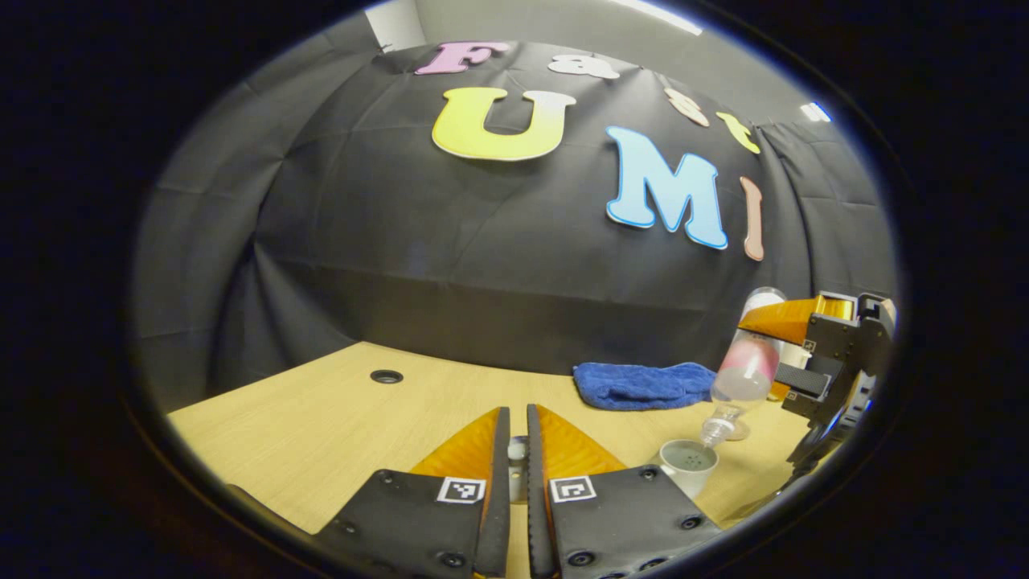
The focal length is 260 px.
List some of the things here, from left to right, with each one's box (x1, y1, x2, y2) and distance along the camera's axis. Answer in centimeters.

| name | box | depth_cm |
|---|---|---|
| yellow letter U | [433, 88, 576, 161] | 47.1 |
| blue towel | [572, 363, 715, 410] | 39.5 |
| blue letter M | [606, 126, 728, 249] | 50.2 |

